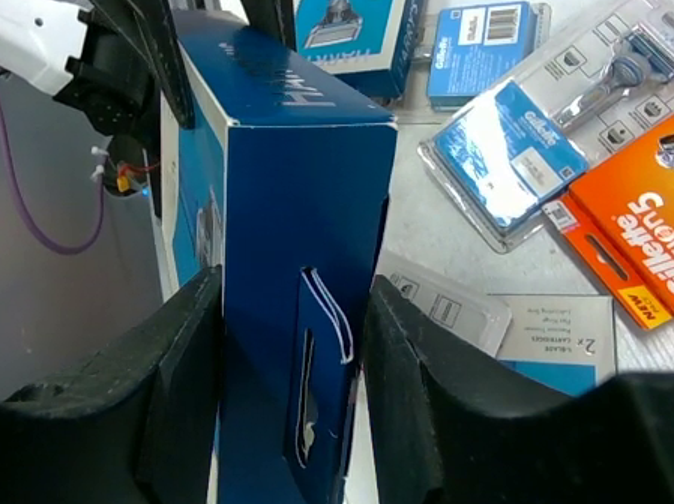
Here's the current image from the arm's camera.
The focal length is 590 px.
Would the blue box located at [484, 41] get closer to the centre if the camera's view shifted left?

no

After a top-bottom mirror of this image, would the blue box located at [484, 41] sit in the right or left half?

right

